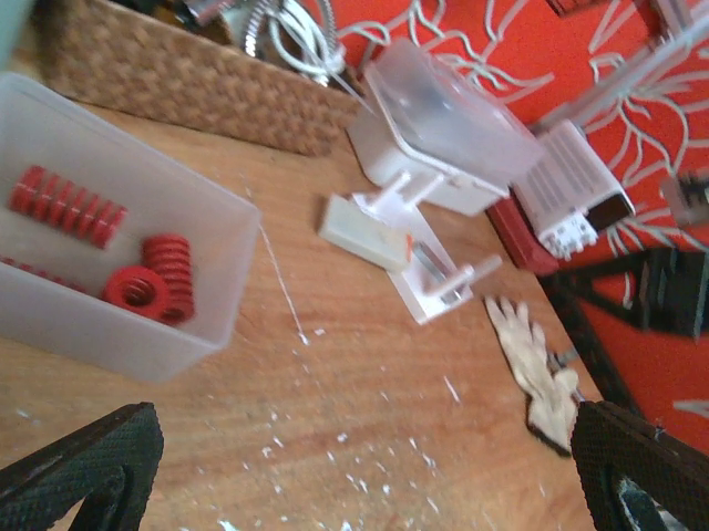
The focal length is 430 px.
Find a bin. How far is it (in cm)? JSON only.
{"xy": [211, 299], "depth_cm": 25.4}
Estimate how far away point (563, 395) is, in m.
0.552
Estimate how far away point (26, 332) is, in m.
0.204
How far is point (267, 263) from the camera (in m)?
0.358
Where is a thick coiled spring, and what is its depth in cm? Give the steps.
Pixel: (150, 282)
Edge pixels: (110, 278), (168, 301)
Apparent size = √((168 − 110)² + (301 − 278)²) = 62 px
Real size ≈ 2.9 cm
Depth = focal length × real size / apparent size = 430 × 2.9 / 62 = 20.1 cm
